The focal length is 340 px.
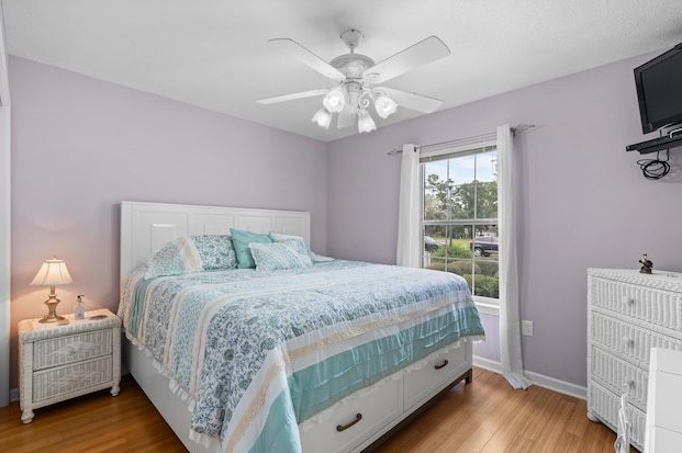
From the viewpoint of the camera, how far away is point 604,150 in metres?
2.46

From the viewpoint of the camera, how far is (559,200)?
267cm

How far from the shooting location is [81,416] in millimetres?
2201

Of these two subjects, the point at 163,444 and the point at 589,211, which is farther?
the point at 589,211

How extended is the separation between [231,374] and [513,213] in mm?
2483

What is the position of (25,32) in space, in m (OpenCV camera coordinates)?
(-1.97, -1.22, 2.10)

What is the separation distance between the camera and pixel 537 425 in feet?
7.11

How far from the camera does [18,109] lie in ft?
7.83

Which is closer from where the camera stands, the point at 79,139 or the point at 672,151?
the point at 672,151

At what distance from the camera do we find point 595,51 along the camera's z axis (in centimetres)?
229

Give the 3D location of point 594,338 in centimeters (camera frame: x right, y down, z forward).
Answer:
(167, 74, 222)

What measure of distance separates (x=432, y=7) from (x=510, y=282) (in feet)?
6.99

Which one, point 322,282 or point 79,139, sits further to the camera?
point 79,139

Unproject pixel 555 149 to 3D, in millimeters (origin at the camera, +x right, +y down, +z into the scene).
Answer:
(1699, -610, 2688)

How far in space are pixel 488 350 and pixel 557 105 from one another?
7.09 ft

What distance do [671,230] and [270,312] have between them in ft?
8.49

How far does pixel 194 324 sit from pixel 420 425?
60.7 inches

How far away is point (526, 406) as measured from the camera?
2.40 meters

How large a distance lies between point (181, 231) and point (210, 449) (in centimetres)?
208

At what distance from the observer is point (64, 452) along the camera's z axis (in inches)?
72.6

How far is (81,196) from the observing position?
264 centimetres
